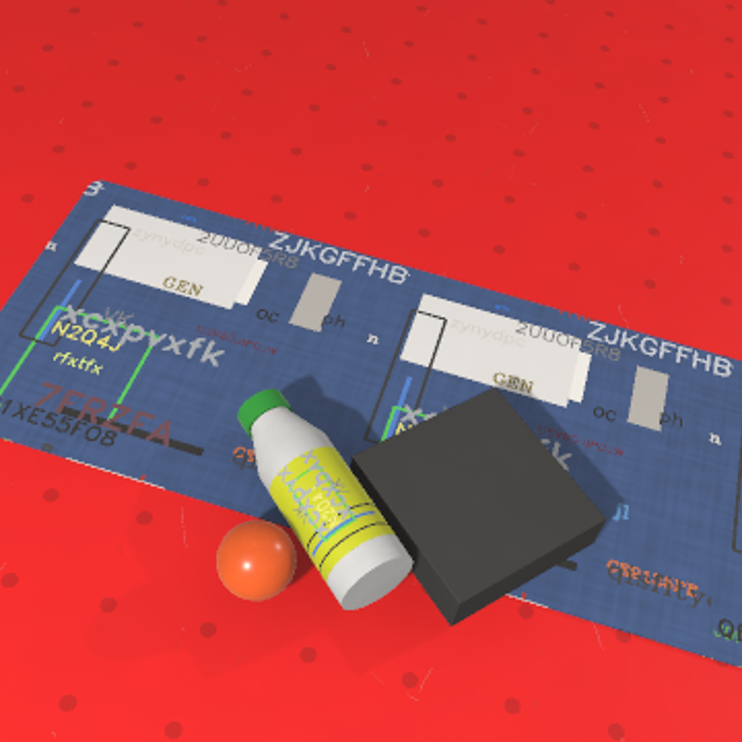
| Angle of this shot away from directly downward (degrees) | 38 deg |
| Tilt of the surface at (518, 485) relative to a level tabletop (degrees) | 0 deg |
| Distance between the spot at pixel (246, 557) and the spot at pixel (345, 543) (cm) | 5 cm |
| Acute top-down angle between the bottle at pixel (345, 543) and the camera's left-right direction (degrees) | 58 deg |
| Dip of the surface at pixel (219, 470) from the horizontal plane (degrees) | 0 deg |
